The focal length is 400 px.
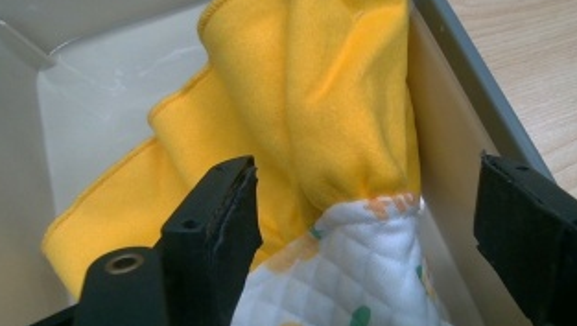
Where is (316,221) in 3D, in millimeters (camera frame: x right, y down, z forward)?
(9, 18, 125)

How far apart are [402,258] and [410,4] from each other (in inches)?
3.56

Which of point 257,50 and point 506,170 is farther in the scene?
point 257,50

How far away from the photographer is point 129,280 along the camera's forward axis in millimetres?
63

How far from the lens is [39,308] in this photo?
0.581 feet

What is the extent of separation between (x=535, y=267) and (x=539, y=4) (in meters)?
0.216

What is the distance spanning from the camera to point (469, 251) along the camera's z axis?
6.52 inches

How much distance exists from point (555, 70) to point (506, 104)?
13.1 cm

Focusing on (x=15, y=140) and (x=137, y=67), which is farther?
(x=137, y=67)

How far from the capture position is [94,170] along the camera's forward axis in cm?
21.5

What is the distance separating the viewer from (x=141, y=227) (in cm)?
16.7

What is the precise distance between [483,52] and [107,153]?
213mm

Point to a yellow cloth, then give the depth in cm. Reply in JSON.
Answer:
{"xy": [305, 91], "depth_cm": 11.1}

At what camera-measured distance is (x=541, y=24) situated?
218 mm

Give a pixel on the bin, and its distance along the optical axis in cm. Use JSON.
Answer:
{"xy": [10, 126], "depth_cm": 20.3}

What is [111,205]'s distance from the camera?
0.171m

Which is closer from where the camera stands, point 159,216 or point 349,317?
point 349,317

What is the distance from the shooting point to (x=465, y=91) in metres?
0.124

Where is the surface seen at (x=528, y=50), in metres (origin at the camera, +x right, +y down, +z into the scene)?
(0.136, -0.064, 0.214)
